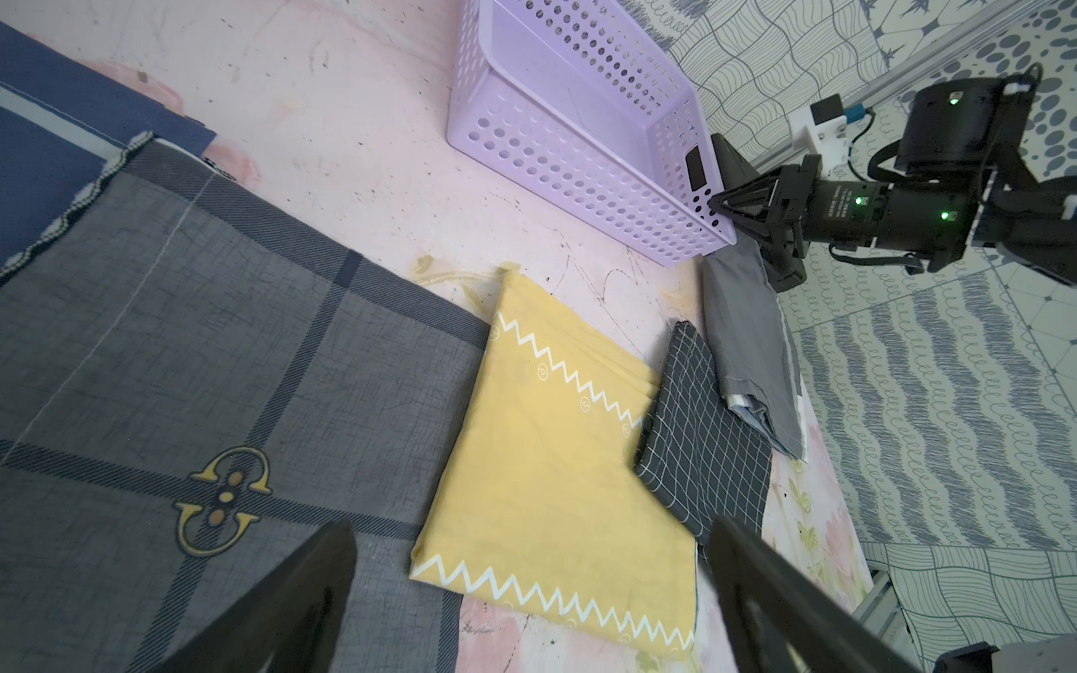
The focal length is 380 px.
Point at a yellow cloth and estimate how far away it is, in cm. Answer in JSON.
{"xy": [551, 536], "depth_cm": 24.3}
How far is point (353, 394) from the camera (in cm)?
20.4
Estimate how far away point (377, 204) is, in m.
0.260
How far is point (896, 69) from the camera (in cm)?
62.1
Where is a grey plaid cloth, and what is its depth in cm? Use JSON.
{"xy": [704, 454], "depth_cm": 38.9}
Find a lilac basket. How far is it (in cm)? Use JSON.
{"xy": [600, 80], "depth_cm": 49.1}
